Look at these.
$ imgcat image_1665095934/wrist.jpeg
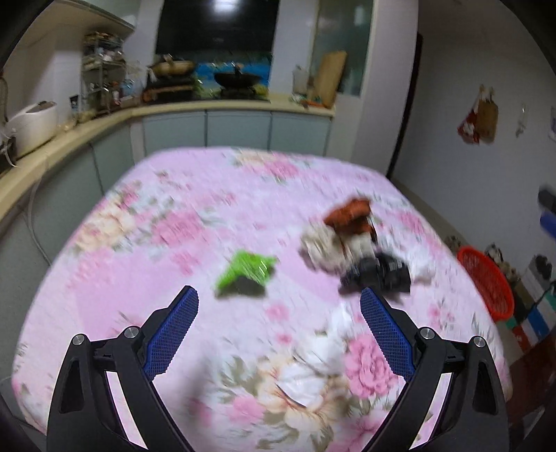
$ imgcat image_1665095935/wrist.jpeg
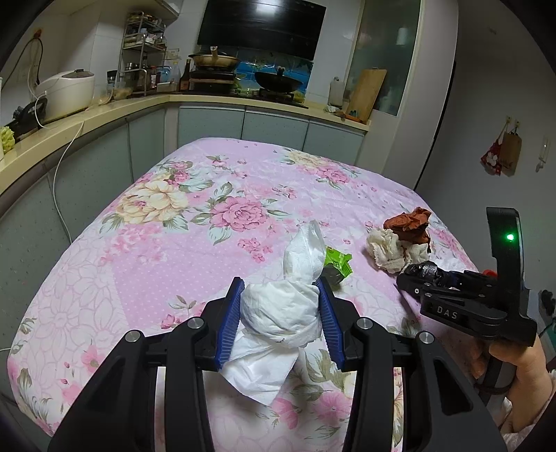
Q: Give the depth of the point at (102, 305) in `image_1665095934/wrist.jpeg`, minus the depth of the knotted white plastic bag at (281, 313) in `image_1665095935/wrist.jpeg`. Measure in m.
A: 0.066 m
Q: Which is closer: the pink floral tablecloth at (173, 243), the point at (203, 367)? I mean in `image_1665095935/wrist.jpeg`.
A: The point at (203, 367)
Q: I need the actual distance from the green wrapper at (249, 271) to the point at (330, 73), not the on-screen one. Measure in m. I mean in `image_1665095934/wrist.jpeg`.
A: 1.385 m
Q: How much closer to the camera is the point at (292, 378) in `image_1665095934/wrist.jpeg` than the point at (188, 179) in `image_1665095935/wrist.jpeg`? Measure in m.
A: 0.173 m
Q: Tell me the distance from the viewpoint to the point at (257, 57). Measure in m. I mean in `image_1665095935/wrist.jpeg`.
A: 1.210 m
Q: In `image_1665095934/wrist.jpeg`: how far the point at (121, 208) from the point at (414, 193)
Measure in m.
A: 2.624 m
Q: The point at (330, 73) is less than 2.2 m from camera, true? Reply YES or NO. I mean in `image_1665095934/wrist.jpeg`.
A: YES
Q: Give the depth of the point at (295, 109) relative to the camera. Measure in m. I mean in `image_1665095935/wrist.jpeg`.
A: 1.047 m
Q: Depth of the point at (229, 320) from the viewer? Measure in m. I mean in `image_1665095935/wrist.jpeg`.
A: 0.083 m
